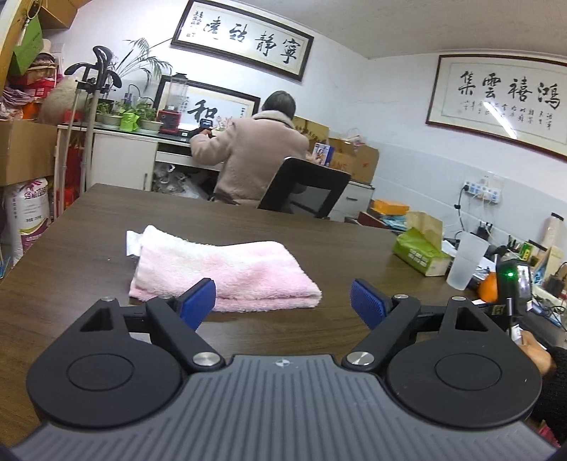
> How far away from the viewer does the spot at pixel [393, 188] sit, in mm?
1994 mm
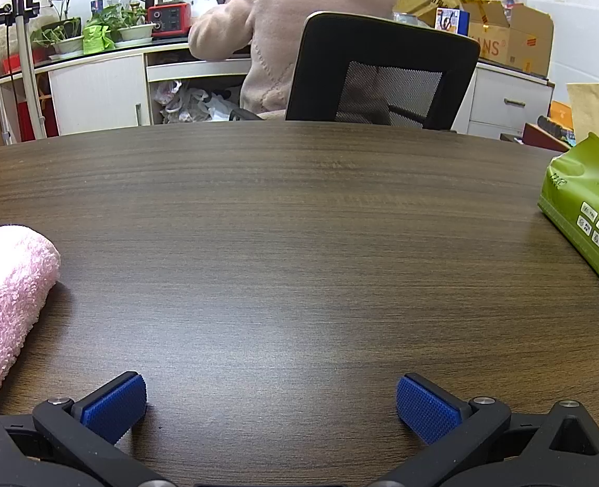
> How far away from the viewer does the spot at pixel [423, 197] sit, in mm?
318 mm
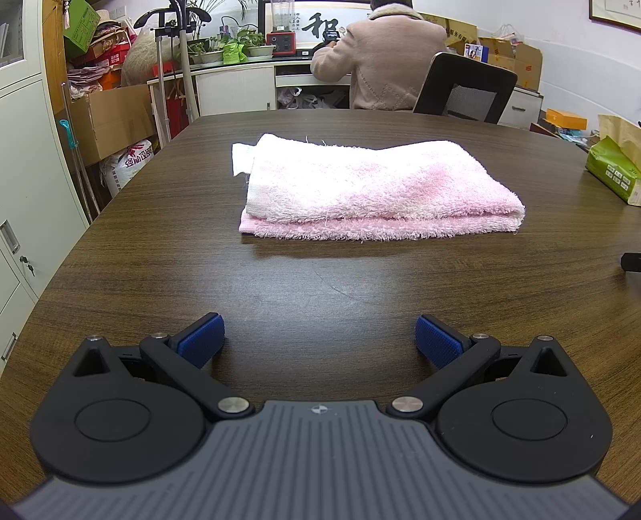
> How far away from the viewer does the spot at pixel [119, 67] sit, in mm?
1311 mm
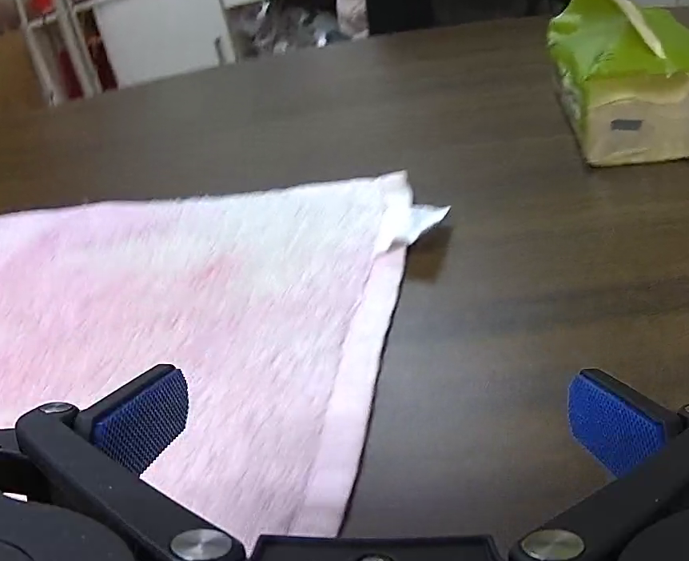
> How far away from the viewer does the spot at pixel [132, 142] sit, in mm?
523 mm
